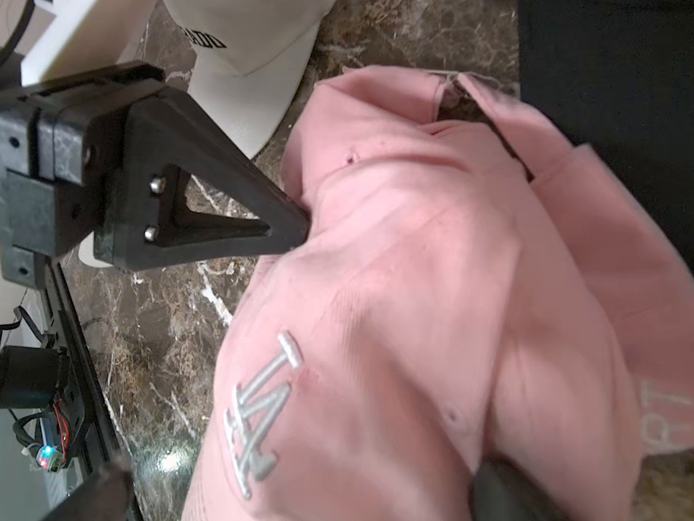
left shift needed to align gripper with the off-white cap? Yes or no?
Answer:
Yes.
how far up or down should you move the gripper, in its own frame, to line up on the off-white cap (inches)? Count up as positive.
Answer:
4.2
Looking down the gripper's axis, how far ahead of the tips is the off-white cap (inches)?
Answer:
9.6
